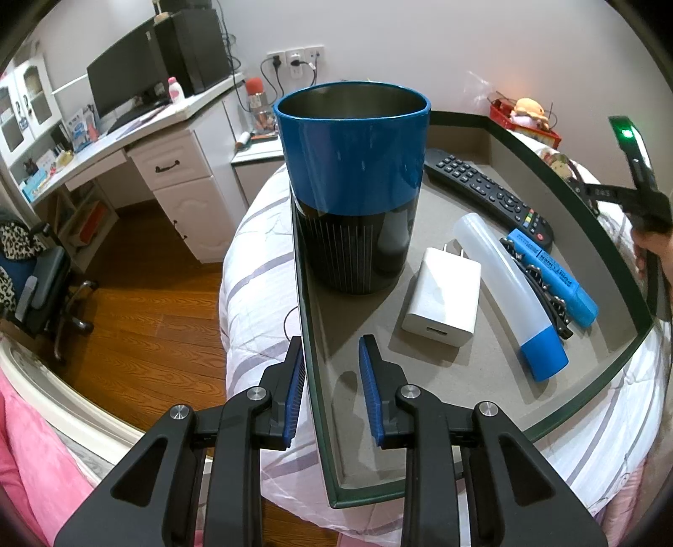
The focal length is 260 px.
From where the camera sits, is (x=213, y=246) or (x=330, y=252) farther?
(x=213, y=246)

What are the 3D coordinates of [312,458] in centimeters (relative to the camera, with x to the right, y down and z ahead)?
(-0.9, 9.3, 10.9)

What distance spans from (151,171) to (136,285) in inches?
28.05

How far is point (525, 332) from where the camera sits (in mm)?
118

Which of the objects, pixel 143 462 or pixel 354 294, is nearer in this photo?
pixel 143 462

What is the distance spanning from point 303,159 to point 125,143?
920 millimetres

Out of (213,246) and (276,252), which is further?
(213,246)

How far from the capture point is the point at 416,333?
0.14 meters

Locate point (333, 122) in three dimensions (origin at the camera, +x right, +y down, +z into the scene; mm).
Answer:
(1, -49, 72)

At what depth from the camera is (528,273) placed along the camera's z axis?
0.14 metres

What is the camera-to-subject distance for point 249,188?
0.94 m

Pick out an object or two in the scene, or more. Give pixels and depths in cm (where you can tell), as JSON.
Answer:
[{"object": "green-rimmed tray", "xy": [597, 374]}, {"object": "blue highlighter", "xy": [555, 282]}, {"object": "remote control", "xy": [488, 195], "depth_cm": 18.6}]

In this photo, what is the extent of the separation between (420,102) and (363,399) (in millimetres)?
145

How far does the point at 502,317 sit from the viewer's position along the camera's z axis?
141 millimetres

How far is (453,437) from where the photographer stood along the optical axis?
0.06 meters

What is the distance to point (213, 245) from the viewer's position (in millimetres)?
1007

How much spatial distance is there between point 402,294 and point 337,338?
50 millimetres

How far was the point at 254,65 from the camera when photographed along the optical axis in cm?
80.6
